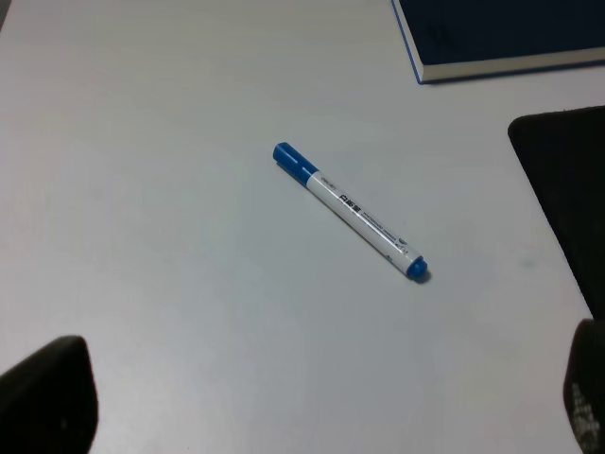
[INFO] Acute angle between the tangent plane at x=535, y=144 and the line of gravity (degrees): 89°
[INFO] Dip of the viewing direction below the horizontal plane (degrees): 58°
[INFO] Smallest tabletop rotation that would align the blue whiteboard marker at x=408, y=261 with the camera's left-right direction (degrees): 47°
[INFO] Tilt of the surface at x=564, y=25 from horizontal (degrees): 1°
